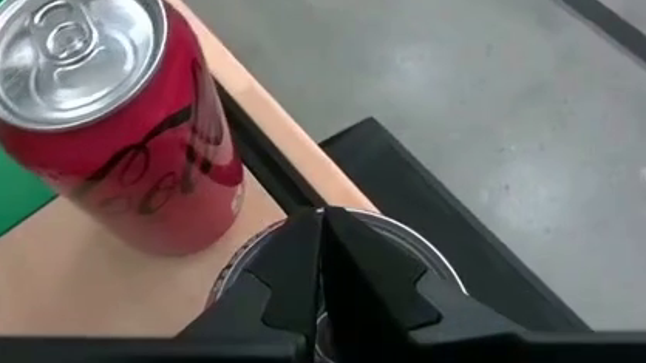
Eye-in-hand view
[request] What is the depth value of the lone can seen at (107, 105) in m?
[reply] 0.121 m
[request] What depth does the camera see the spot at pixel (637, 0) at in m?
[reply] 1.379 m
[request] Is the spot at pixel (285, 266) or is the spot at pixel (578, 308) the farther one from the camera?
[reply] The spot at pixel (578, 308)
[request] For the spot at pixel (152, 68) and the spot at pixel (574, 71), which is farther from the camera?
[reply] The spot at pixel (574, 71)
[request] Distance of the spot at pixel (226, 2) from the lens in m?
[reply] 1.382 m
